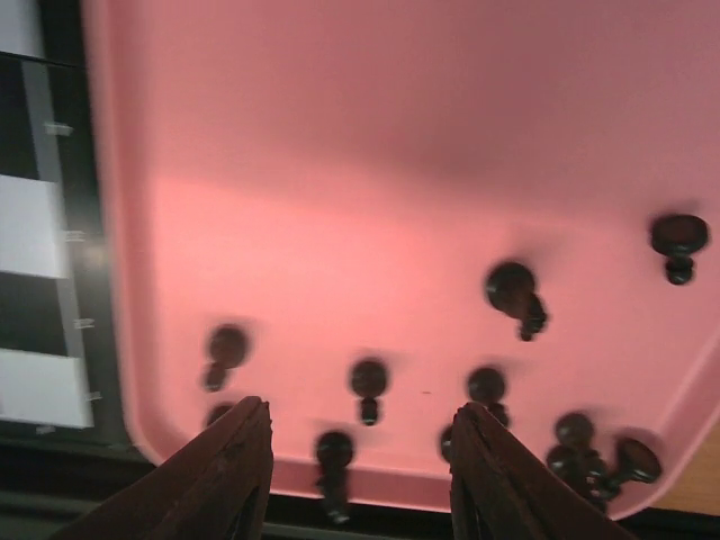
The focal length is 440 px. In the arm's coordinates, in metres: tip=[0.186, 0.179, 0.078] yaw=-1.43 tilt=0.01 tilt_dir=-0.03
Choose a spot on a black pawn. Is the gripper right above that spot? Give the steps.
Black pawn: at (678, 235)
Going straight down, the gripper lands at: (366, 287)
Gap right in the image ≈ 0.096 m
Gap up in the image ≈ 0.023 m
Image right, in the arm's axes = (cos(yaw), sin(yaw)) = (cos(-1.43), sin(-1.43)) = (0.140, -0.990)
Image up, in the arm's axes = (-sin(yaw), cos(yaw)) = (0.990, 0.140)
Move = gap right × image right + gap up × image up = 0.096 × (0.140, -0.990) + 0.023 × (0.990, 0.140) = (0.036, -0.092) m
Goal = tip + move = (0.186, 0.179) + (0.036, -0.092) = (0.222, 0.087) m
Length of the move = √(0.036² + (-0.092)²) = 0.099 m
Lined up (within 0.02 m)? 0.099 ≥ 0.02, so no
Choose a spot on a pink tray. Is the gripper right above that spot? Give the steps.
Pink tray: at (323, 168)
Going straight down, the gripper lands at: (366, 287)
Gap right in the image ≈ -0.013 m
Gap up in the image ≈ 0.041 m
Image right, in the arm's axes = (cos(yaw), sin(yaw)) = (cos(-1.43), sin(-1.43)) = (0.140, -0.990)
Image up, in the arm's axes = (-sin(yaw), cos(yaw)) = (0.990, 0.140)
Move = gap right × image right + gap up × image up = -0.013 × (0.140, -0.990) + 0.041 × (0.990, 0.140) = (0.039, 0.019) m
Goal = tip + move = (0.186, 0.179) + (0.039, 0.019) = (0.225, 0.198) m
Length of the move = √(0.039² + 0.019²) = 0.043 m
Lined up (within 0.02 m)? 0.043 ≥ 0.02, so no
